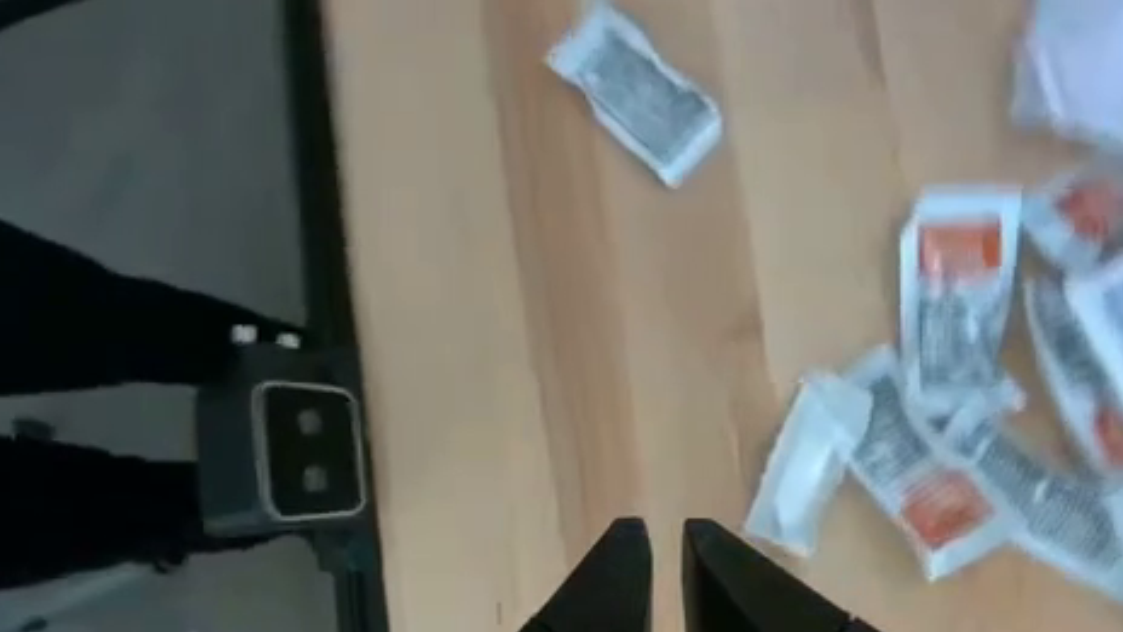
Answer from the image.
**What's the span of the red-printed packets along its longest direction in mm?**
The true length of the red-printed packets, not its pixel size, is 68 mm.

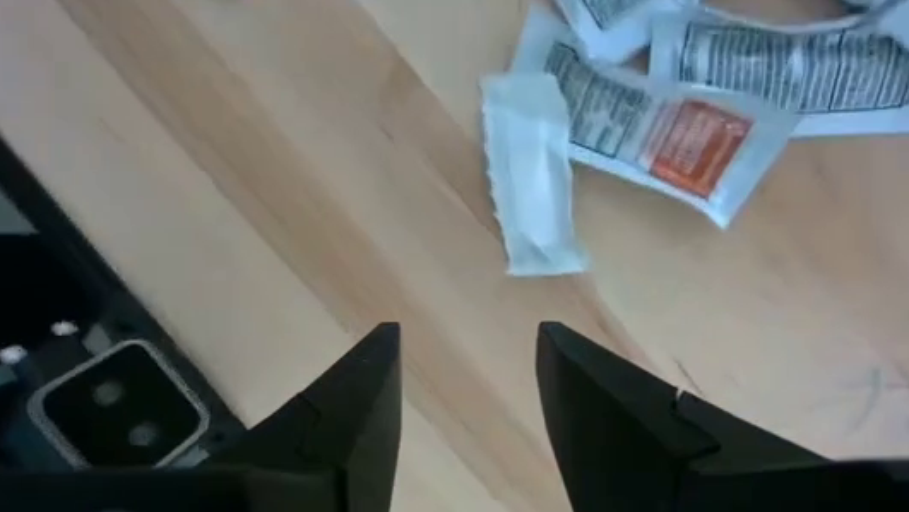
**What's the span of the folded white packet at pixel (536,196) along its longest direction in mm?**
The true length of the folded white packet at pixel (536,196), not its pixel size, is 56 mm.

